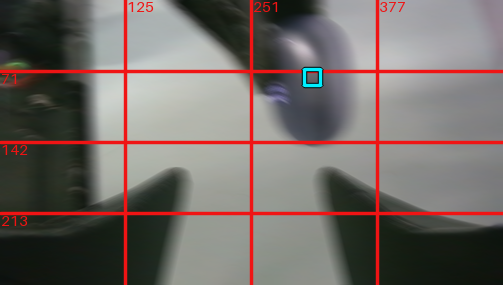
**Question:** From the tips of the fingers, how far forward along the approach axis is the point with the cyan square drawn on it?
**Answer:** 0.3 inches.

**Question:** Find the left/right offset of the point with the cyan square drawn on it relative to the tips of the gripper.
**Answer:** Right: 1.0 inches.

